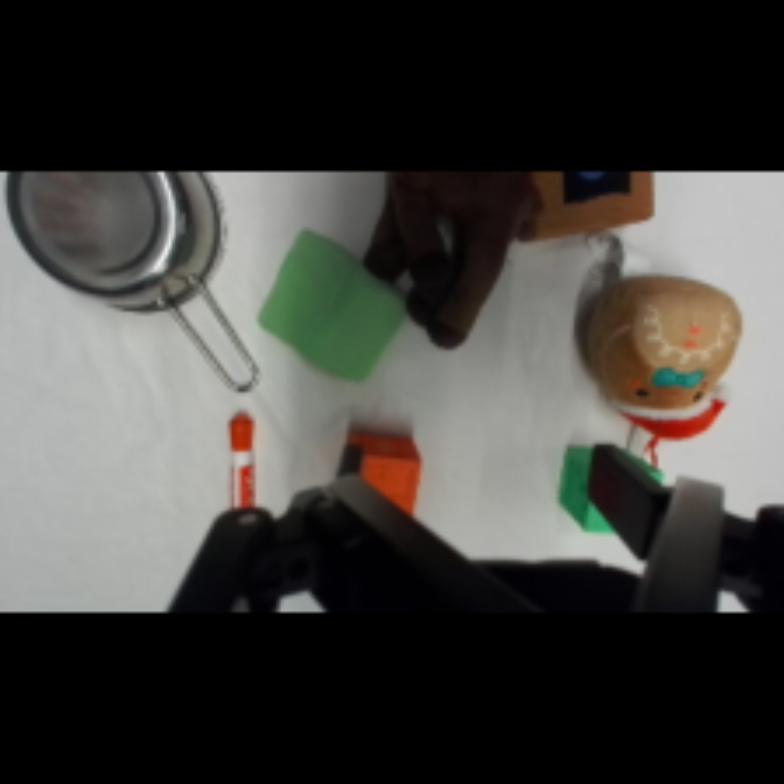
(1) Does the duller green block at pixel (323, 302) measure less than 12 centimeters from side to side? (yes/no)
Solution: Yes.
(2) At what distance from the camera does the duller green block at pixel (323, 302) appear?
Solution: 31.4 centimeters.
